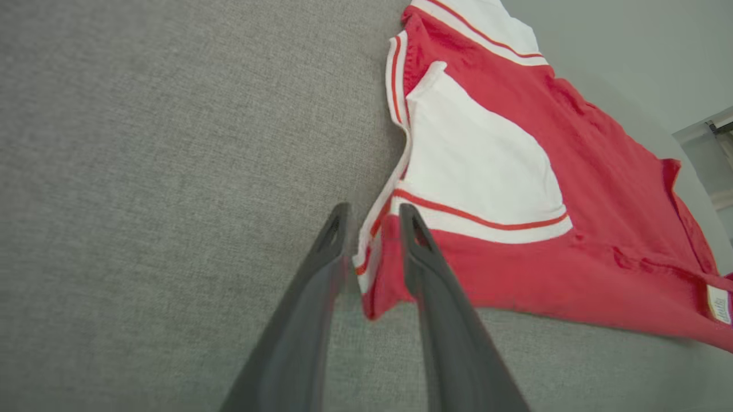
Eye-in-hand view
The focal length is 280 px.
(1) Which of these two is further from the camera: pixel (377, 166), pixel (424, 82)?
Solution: pixel (424, 82)
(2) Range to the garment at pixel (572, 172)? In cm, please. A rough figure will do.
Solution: about 25 centimetres
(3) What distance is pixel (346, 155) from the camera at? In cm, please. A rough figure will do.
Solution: about 16 centimetres
